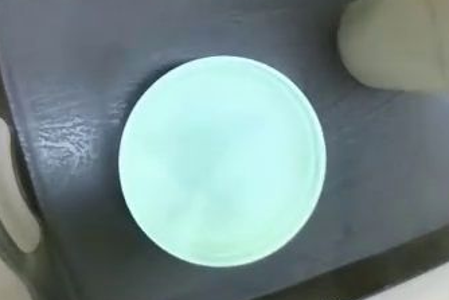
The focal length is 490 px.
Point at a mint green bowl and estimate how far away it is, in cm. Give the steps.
Pixel: (222, 151)
Opposite edges: (222, 57), (222, 265)
Size in pixels = 265 - 57 = 208 px
Physical size ~ 11.2 cm
Distance = focal length * physical size / size in pixels = 490 * 11.2 / 208 = 26.4 cm
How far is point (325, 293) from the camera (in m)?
0.34
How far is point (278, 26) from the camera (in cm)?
30.7
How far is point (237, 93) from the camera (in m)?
0.26
